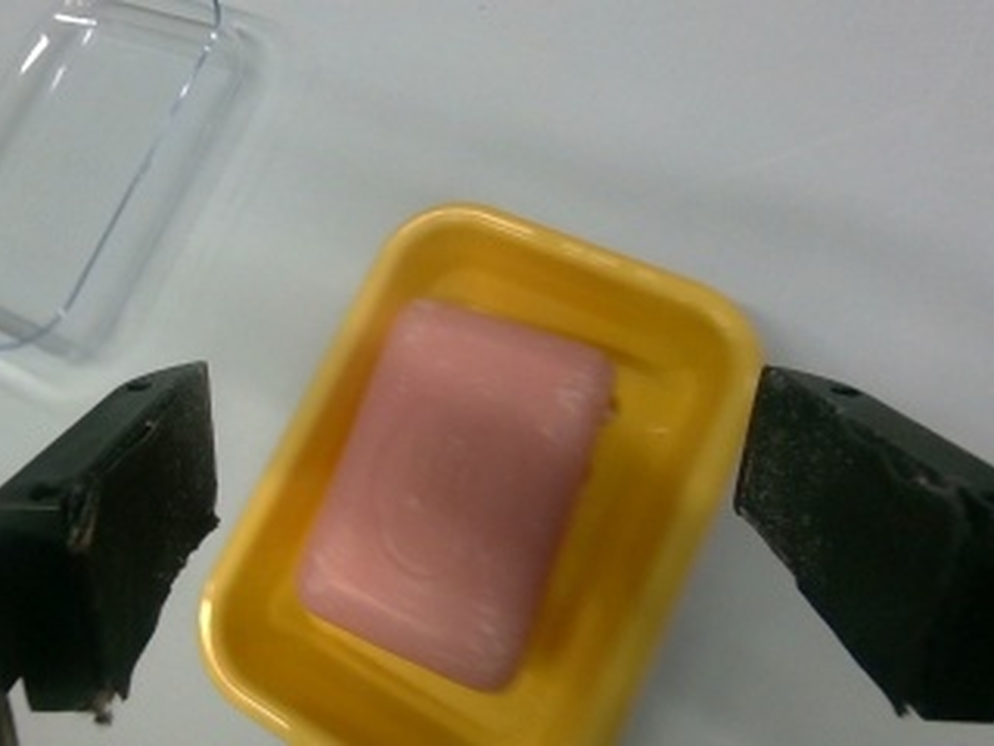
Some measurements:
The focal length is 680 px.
Prompt: how long is the pink soap bar
Answer in a sentence.
Response: From one end to the other, the pink soap bar is roughly 74 mm.

Prompt: The yellow soap dish is how far from the camera? Answer in a sentence.
Response: Seen from the camera, the yellow soap dish lies at a depth of 159 mm.

Prompt: depth of the pink soap bar
Answer in a sentence.
Response: The distance between the lens and the pink soap bar is 145 mm.

Prompt: Do you know how wide the pink soap bar is? Tell me briefly.
Response: In reality, the pink soap bar is 50 mm wide.

Prompt: For the log: distance between the yellow soap dish at pixel x=324, y=688 and the pink soap bar at pixel x=458, y=480? Answer in a sentence.
Response: From the yellow soap dish at pixel x=324, y=688 to the pink soap bar at pixel x=458, y=480 it is 62 mm.

